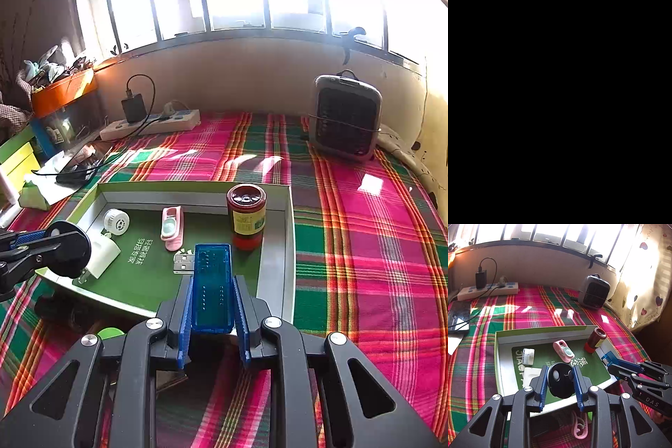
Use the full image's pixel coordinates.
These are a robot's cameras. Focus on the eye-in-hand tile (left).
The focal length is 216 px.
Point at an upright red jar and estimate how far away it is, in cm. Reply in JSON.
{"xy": [245, 215], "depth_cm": 16.3}
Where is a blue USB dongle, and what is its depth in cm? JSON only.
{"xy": [212, 284], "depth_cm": 12.0}
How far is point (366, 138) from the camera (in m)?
0.244
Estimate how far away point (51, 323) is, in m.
0.164
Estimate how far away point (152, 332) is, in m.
0.073
